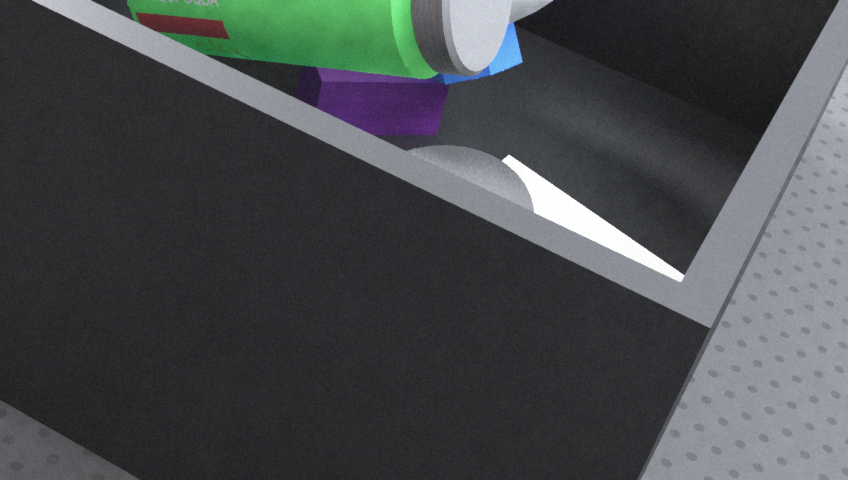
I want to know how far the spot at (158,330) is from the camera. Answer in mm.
428
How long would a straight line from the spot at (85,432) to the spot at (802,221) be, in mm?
383
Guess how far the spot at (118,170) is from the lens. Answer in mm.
399
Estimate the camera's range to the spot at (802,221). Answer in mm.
686
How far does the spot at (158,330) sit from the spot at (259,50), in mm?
129
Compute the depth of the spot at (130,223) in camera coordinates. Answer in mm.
408
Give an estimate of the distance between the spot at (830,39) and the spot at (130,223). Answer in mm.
244
